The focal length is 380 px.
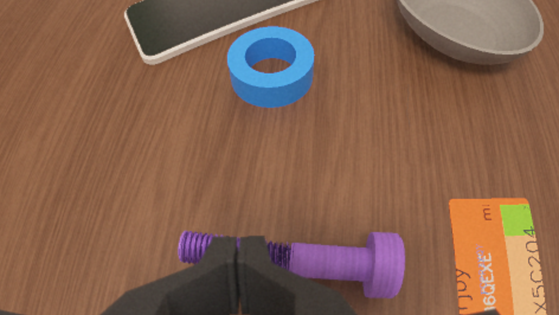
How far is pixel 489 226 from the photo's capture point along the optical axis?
187mm

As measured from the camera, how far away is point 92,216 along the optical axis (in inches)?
7.83

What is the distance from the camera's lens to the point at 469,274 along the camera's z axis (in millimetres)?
175

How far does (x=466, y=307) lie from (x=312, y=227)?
90 mm

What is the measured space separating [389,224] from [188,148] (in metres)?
0.120

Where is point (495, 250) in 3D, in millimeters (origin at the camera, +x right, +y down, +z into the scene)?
(116, 51, 180)

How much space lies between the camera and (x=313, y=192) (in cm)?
20.4

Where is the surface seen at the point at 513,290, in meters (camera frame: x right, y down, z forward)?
(0.123, 0.072, 0.168)

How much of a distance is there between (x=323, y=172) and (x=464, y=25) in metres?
0.174

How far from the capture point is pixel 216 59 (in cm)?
25.6

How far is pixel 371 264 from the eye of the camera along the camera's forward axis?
16.0 centimetres

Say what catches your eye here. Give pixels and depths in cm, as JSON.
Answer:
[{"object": "phone", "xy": [222, 5], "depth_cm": 27.5}, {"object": "card", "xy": [500, 267], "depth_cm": 17.5}, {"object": "bolt", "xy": [327, 261], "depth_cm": 16.2}, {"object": "bowl", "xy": [467, 10], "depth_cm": 27.5}]

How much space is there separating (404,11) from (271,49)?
0.093m

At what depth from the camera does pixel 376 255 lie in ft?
0.507

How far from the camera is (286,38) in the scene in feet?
0.779
